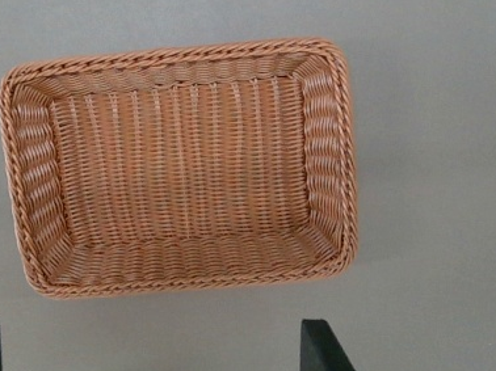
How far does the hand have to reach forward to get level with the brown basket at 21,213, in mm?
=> 339 mm.
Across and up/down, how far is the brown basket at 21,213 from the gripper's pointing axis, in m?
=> 0.152 m left, 0.041 m down.
